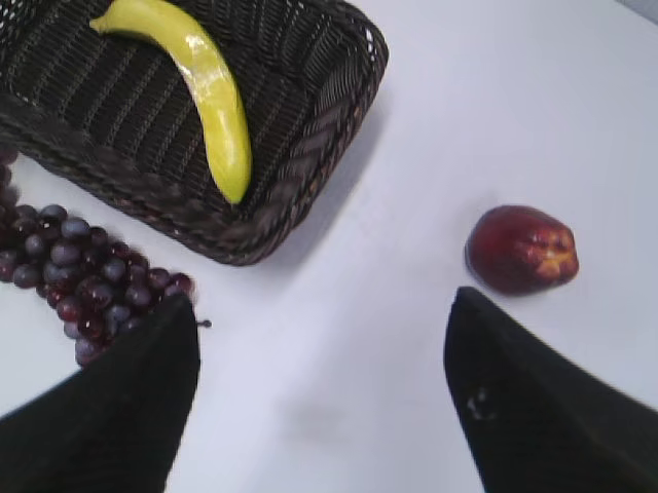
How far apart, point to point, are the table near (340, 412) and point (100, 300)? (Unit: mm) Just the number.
198
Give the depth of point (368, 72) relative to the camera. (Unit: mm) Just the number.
319
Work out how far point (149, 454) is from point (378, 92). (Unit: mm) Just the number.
363
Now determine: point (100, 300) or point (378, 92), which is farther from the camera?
point (378, 92)
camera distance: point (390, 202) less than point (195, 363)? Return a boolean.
false
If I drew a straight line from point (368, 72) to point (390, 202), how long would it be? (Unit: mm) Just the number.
120
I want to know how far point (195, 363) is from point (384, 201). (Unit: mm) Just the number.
304
